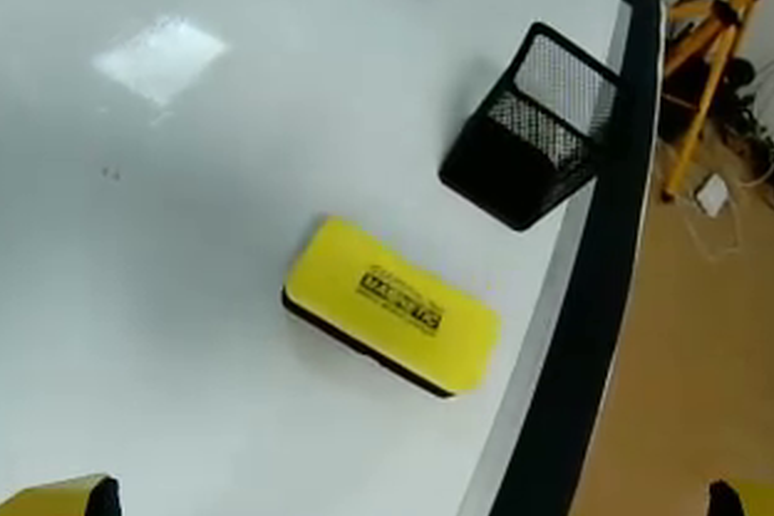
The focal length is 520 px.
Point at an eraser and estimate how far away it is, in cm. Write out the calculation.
Pixel: (390, 303)
Endpoints: (299, 252), (487, 363)
Apparent size = √((487 - 299)² + (363 - 252)²) = 218 px
Real size ≈ 11.3 cm
Distance = focal length × real size / apparent size = 520 × 11.3 / 218 = 27.0 cm
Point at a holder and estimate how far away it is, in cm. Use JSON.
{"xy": [532, 125], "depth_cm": 26.8}
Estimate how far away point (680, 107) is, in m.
1.739
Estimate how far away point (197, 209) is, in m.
0.271
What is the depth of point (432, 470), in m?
0.263
